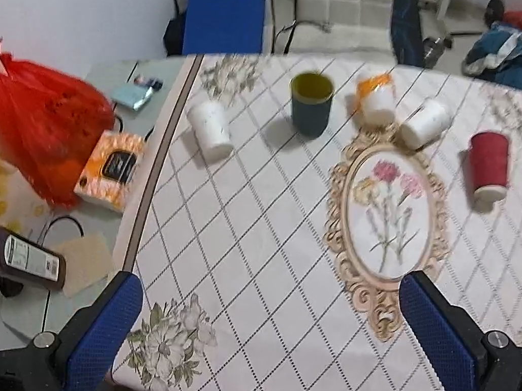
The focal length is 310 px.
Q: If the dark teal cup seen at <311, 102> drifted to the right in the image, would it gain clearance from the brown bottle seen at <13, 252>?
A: yes
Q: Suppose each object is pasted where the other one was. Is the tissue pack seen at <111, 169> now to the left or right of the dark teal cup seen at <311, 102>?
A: right
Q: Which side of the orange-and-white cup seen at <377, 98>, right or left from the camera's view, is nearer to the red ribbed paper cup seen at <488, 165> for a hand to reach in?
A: right
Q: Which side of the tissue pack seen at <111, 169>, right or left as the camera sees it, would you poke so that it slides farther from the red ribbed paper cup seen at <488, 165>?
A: right
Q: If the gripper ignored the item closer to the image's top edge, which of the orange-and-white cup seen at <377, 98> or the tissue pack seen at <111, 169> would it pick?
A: the tissue pack
